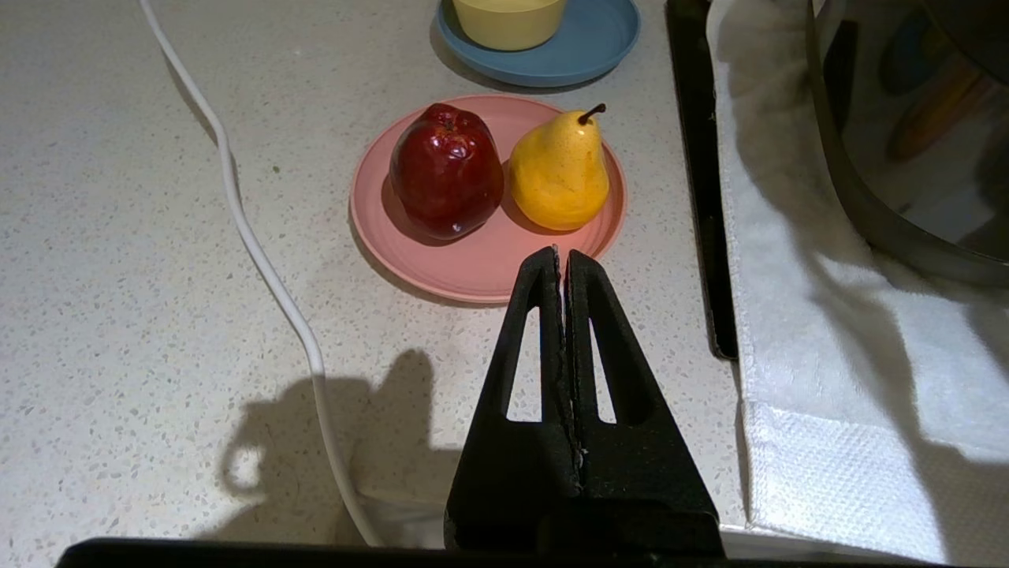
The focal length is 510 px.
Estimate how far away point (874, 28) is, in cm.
30.0
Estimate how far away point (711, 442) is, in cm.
28.9
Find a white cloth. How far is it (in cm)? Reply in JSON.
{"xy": [873, 344], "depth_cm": 32.1}
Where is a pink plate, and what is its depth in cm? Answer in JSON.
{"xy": [463, 269], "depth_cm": 34.0}
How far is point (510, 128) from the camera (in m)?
0.41
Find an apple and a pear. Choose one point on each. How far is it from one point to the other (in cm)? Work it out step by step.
Apple: pixel (446, 176), depth ≈ 30.9 cm
Pear: pixel (558, 166), depth ≈ 32.0 cm
Gap in the image plane ≈ 6.9 cm
Depth gap = 32.0 − 30.9 = 1.1 cm
Total distance = √(gap in the image plane² + depth gap²) = √(6.9² + 1.1²) = 7.0 cm
